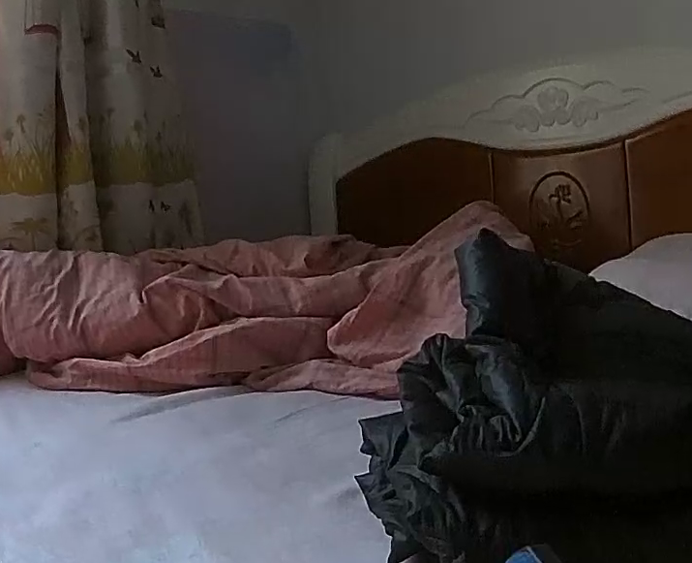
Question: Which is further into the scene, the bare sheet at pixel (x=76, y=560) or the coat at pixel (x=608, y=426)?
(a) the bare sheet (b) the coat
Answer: a

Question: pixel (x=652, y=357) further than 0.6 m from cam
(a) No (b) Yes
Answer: a

